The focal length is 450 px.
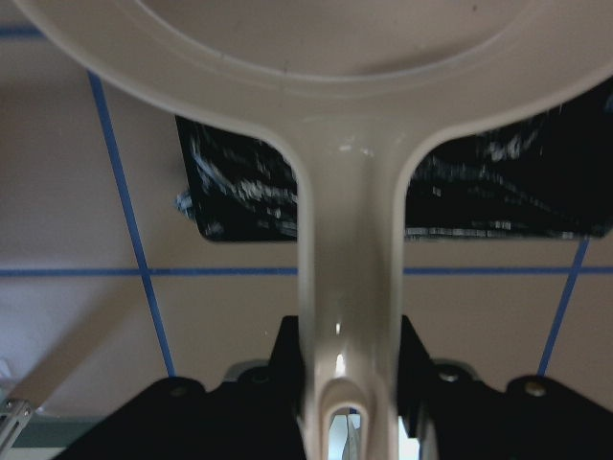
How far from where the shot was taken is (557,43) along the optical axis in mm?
149

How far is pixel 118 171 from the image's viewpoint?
44.0 cm

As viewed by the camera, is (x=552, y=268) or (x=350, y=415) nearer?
(x=350, y=415)

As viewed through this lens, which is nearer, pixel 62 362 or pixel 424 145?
pixel 424 145

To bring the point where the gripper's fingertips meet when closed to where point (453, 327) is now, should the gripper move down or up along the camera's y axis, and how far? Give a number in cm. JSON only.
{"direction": "down", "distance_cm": 7.8}

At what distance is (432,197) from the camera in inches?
13.97

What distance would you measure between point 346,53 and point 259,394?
0.135 m

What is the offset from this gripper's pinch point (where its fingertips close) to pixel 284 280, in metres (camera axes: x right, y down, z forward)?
(-0.044, 0.019, 0.343)

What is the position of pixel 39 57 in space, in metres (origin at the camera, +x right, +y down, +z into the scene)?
(-0.239, -0.149, 0.389)

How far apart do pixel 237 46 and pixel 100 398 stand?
582 mm

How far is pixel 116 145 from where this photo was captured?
0.427 metres

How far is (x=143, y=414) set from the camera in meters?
0.094

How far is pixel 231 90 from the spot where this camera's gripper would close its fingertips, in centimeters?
9.9

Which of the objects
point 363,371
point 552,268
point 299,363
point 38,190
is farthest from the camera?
point 552,268

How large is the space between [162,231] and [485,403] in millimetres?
429

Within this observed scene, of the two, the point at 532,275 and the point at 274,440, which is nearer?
the point at 274,440

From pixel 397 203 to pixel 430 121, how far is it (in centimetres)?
2.9

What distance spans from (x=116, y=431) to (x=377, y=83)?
5.73 inches

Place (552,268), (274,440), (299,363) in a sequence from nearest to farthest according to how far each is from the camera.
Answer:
(274,440) < (299,363) < (552,268)

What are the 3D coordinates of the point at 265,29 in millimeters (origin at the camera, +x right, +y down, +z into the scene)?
(-19, -78, 175)

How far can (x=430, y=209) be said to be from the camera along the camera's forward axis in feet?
1.173

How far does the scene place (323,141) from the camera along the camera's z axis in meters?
0.151

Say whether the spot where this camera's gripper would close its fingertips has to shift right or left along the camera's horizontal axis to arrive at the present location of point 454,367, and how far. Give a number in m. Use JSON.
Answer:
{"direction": "right", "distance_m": 0.023}

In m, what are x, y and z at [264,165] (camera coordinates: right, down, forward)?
(-0.039, -0.050, 0.350)

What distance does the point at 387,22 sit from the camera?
0.580 ft

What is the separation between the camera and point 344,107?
161 millimetres

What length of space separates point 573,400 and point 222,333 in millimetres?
484
